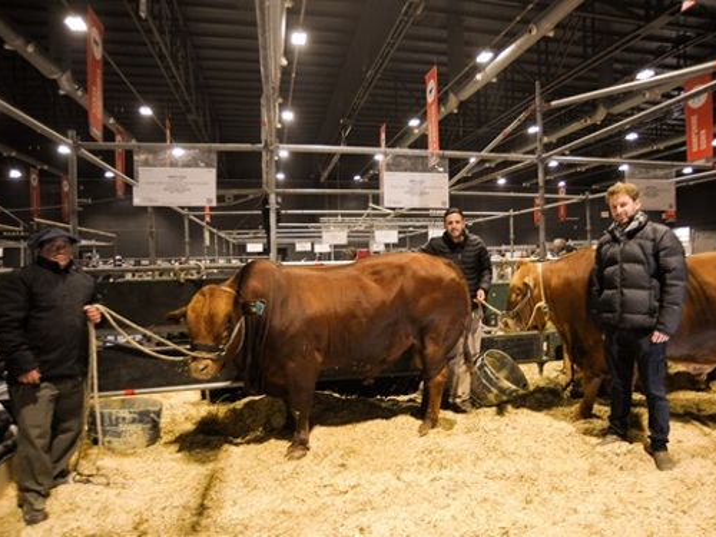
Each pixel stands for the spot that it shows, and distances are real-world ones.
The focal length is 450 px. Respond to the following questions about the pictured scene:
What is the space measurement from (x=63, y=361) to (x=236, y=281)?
1.19 metres

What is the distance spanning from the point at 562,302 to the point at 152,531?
3.43 meters

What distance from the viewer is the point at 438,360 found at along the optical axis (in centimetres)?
387

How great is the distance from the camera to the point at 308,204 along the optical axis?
1806cm

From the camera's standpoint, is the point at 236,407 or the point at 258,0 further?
the point at 236,407

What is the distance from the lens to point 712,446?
3259 mm

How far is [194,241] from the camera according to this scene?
61.3ft

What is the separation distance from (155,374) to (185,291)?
0.70 metres

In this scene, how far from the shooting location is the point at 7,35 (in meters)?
6.69

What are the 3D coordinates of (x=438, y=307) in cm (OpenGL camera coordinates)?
(70, -33, -383)

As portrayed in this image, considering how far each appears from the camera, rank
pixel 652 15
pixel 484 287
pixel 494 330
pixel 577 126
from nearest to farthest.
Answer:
pixel 484 287 < pixel 494 330 < pixel 652 15 < pixel 577 126

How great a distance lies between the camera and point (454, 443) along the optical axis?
3457 mm

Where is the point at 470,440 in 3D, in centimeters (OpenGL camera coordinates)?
(89, -135, -351)

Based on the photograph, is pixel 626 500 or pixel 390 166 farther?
pixel 390 166

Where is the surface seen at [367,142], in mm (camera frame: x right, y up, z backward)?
(343, 4396, -15654)

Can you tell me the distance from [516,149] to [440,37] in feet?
23.2

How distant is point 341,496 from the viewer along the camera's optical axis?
9.20ft

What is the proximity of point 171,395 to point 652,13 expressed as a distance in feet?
31.7

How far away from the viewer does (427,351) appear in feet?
12.6

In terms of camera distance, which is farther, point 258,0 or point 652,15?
point 652,15

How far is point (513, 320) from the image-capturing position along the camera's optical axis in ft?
16.3

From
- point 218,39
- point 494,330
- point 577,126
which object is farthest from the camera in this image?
point 577,126

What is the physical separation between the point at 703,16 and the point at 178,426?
10.9 m
